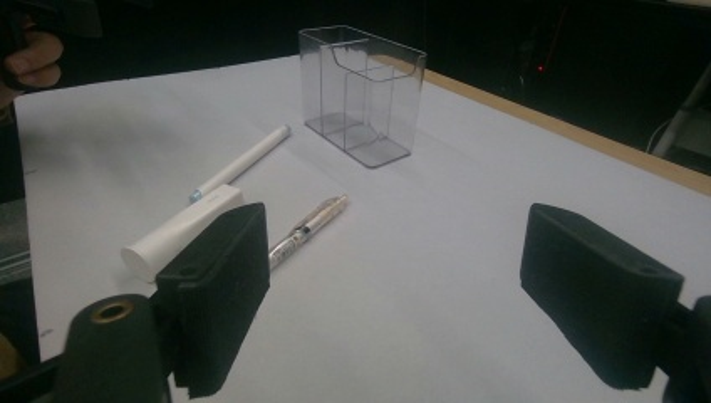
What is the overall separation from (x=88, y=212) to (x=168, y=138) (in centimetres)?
12.6

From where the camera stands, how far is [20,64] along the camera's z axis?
0.968ft

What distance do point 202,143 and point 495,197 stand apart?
0.295 metres

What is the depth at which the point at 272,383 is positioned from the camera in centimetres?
18.3

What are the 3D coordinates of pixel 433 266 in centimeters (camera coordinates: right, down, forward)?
(5.4, 4.5, 25.5)

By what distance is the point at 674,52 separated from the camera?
1.341 metres

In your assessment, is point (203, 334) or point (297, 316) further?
point (297, 316)

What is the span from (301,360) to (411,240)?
12.0 centimetres

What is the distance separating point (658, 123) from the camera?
1.446m

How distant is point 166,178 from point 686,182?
540 millimetres

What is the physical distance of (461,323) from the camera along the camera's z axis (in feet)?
0.716

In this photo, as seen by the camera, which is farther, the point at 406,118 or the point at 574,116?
the point at 574,116

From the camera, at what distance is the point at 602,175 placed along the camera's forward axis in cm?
36.9

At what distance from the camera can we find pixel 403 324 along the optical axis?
0.215 m

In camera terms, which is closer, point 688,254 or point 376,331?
point 376,331

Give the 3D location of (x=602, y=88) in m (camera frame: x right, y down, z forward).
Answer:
(1.098, -0.503, 1.609)

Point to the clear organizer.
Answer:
(361, 94)

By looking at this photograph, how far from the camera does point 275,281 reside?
237mm
